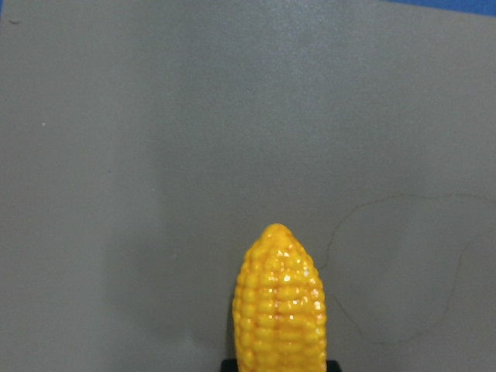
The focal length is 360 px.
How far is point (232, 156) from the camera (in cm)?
16.9
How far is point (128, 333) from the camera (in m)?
0.17
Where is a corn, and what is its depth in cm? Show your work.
Position in the image: (280, 318)
Edge pixels: (234, 297), (324, 297)
Apparent size = 324 - 234 = 90 px
True size: about 3.6 cm
Distance from the camera = focal length * true size / apparent size = 360 * 3.6 / 90 = 14.4 cm
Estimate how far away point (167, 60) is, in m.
0.17
